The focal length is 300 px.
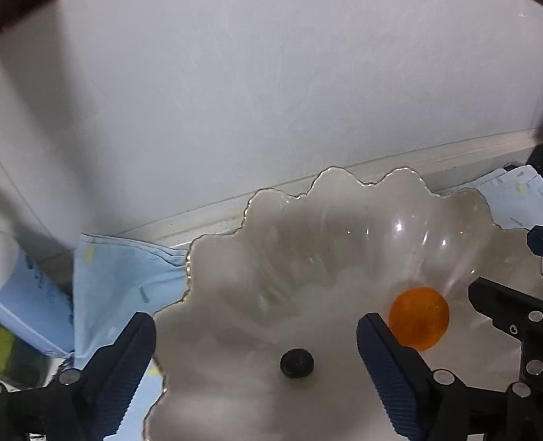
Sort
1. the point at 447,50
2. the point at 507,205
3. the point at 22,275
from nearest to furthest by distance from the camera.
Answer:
1. the point at 22,275
2. the point at 447,50
3. the point at 507,205

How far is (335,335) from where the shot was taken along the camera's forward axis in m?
0.204

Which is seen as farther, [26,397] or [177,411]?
[177,411]

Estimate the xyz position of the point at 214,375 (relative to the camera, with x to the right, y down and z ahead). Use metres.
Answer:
(-0.036, 0.098, 0.171)

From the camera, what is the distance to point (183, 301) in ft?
0.581

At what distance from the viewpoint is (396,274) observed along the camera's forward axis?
0.231 metres

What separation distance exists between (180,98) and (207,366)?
0.172m

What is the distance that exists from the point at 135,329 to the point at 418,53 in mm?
263

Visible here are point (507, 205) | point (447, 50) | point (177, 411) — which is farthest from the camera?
point (507, 205)

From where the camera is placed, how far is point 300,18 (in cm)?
16.0

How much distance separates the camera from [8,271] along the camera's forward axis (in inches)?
5.64

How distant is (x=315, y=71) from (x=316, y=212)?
0.108 meters

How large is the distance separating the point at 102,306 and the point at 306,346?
16.8 centimetres

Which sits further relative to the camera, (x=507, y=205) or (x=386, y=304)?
(x=507, y=205)

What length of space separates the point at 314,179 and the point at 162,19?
17.2 centimetres

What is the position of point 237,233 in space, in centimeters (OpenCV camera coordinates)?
(-2.4, 1.0, 21.4)

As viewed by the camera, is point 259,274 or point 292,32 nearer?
point 292,32

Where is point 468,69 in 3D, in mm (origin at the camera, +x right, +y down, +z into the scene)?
(189, -146, 216)

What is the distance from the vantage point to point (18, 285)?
0.496 feet

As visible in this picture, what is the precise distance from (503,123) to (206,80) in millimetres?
350

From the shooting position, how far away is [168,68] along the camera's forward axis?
15.9 centimetres

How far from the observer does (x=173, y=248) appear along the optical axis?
0.794 feet

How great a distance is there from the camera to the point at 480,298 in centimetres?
12.0
